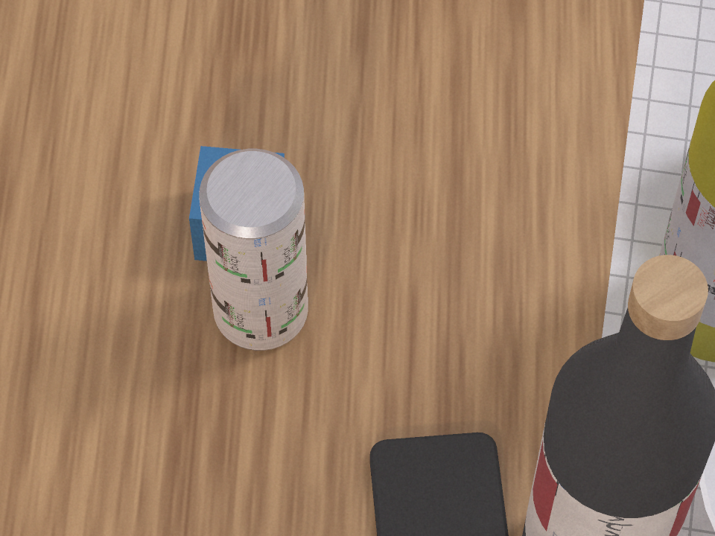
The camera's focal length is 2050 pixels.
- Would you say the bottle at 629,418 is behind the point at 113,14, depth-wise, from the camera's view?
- No.
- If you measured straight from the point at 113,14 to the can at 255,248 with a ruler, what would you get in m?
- approx 0.277 meters
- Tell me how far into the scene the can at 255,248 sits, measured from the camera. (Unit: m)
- It's about 1.034 meters away.
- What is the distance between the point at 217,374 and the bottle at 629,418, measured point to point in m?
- Looks like 0.321 meters.
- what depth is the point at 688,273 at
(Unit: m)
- The point at 688,273 sits about 0.821 meters away.
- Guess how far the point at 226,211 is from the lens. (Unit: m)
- Its depth is about 1.028 meters.
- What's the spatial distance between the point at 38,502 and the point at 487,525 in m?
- My estimate is 0.240 meters.
